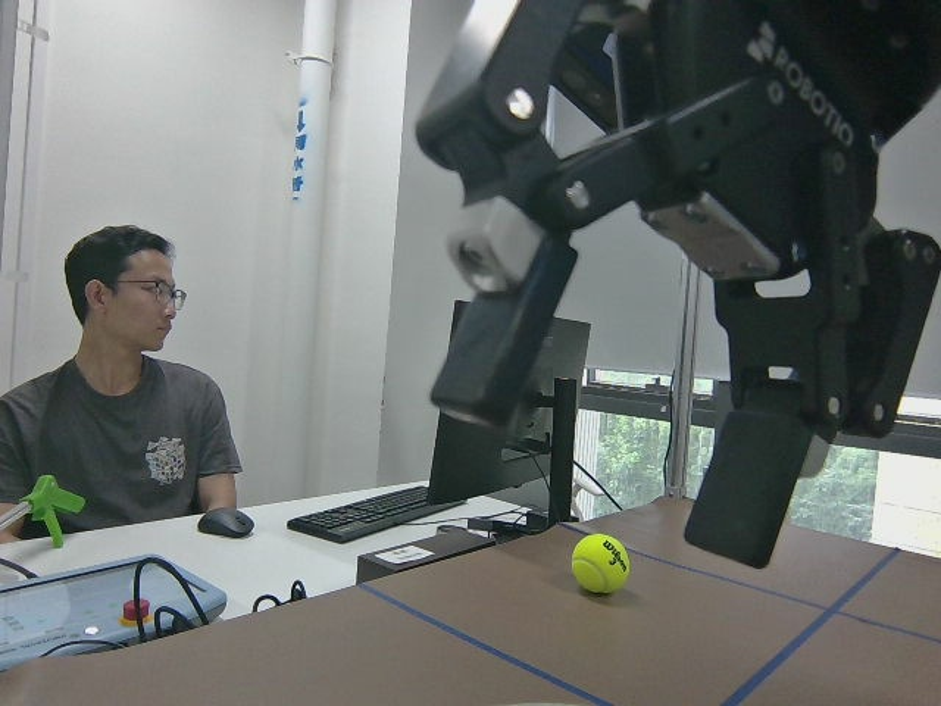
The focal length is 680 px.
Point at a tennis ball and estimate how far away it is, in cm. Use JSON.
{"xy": [599, 558], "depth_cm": 80.3}
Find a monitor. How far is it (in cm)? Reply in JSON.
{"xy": [478, 459], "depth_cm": 113.0}
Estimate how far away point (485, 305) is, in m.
0.142
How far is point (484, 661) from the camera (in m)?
0.624
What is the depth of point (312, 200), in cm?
253.3
